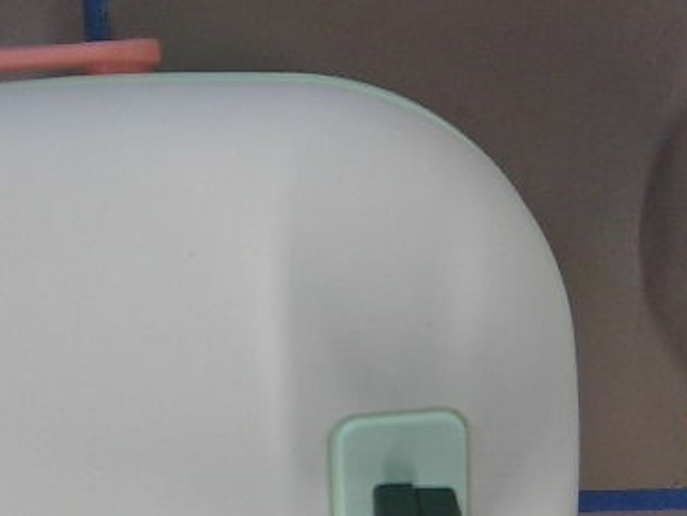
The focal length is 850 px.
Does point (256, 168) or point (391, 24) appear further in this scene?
point (391, 24)

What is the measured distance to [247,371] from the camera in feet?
0.508

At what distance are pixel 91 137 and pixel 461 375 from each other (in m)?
0.081

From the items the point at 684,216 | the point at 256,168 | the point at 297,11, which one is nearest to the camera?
the point at 256,168

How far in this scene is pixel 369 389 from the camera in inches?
6.16

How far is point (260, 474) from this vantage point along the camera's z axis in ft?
0.520

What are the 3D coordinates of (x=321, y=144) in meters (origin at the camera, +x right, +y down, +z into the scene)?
(-0.004, -0.021, 0.156)

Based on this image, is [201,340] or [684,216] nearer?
[201,340]

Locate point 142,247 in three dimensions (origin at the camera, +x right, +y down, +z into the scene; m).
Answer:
(-0.036, -0.002, 0.152)

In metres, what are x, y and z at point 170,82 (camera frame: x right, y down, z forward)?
(-0.034, -0.035, 0.167)

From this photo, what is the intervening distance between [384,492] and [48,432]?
6.2 centimetres

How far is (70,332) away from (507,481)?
3.40 inches

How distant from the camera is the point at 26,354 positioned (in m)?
0.154

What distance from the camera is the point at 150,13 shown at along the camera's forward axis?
1.031 feet

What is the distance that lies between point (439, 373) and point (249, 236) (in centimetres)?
4.3

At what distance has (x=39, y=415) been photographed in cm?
15.6

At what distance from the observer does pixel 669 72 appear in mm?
322

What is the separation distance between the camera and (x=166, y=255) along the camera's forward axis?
0.152 meters

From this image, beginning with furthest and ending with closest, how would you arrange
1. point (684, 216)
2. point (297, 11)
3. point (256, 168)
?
1. point (684, 216)
2. point (297, 11)
3. point (256, 168)

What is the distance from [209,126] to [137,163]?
1.5 cm

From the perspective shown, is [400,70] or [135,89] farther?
[400,70]

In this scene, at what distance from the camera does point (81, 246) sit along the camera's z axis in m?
0.152

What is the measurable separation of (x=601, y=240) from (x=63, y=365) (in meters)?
0.240
